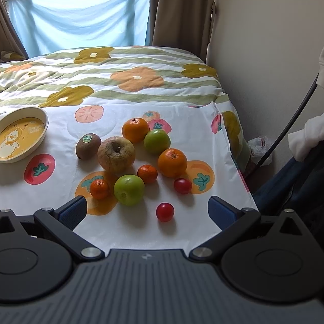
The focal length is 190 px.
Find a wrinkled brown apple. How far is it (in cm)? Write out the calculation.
Pixel: (116, 154)
Endpoints: (100, 165), (131, 143)
Size in pixels = √((131 - 100)² + (165 - 143)²) = 38 px
True size ≈ 7.3 cm
Distance from the camera = focal length · true size / size in pixels = 190 · 7.3 / 38 = 36.5 cm
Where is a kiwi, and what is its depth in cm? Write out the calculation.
Pixel: (88, 146)
Endpoints: (81, 160), (93, 133)
Size in pixels = √((93 - 81)² + (160 - 133)²) = 30 px
True size ≈ 6.2 cm
Distance from the camera = focal length · true size / size in pixels = 190 · 6.2 / 30 = 39.3 cm
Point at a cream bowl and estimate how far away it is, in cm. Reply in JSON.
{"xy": [16, 136], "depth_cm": 42.8}
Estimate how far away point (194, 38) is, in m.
1.380
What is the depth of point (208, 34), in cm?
127.6
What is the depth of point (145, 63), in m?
1.114
